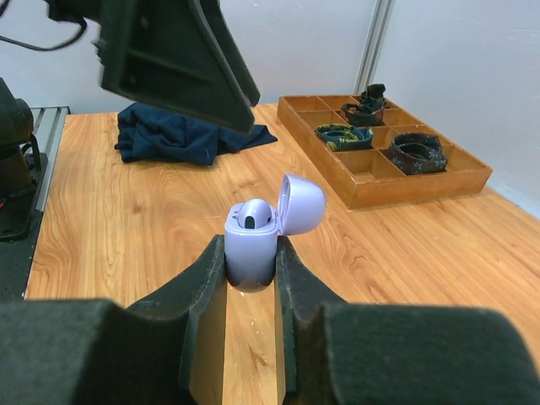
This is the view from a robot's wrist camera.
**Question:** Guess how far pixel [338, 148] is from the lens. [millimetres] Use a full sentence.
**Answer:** From the lens, pixel [338, 148] is about 544 mm away.

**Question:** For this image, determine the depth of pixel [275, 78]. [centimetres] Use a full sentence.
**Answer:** In camera coordinates, pixel [275, 78] has a depth of 81.0 cm.

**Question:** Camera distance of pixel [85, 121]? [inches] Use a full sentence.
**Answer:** The distance from the camera to pixel [85, 121] is 25.5 in.

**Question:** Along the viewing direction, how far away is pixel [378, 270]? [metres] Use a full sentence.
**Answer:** In this image, the depth of pixel [378, 270] is roughly 0.402 m.

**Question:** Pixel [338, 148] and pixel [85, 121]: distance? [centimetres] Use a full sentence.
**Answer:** Pixel [338, 148] and pixel [85, 121] are 49.7 cm apart.

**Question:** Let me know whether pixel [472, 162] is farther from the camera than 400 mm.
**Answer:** Yes

